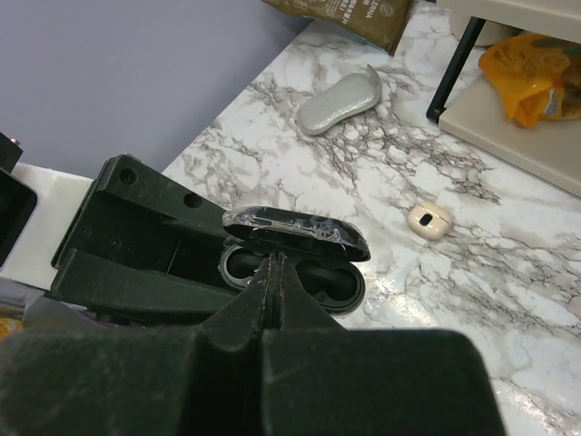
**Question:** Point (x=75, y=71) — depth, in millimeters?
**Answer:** Somewhere near 582 mm.

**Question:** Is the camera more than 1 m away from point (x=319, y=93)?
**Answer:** no

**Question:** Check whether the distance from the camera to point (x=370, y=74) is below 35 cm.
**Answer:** no

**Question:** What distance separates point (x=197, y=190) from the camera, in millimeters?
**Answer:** Maybe 689 mm.

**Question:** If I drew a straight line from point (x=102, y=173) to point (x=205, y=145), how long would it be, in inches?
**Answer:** roughly 23.1 in

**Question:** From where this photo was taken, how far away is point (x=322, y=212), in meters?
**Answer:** Looks like 0.570 m.

